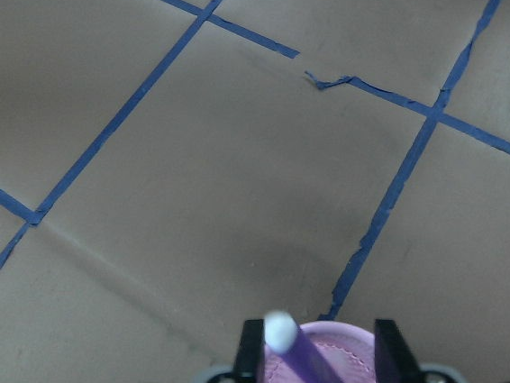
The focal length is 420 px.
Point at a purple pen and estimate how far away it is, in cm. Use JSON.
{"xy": [285, 337], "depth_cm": 18.3}
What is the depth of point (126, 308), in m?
0.306
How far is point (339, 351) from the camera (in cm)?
22.8
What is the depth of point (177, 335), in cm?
29.7
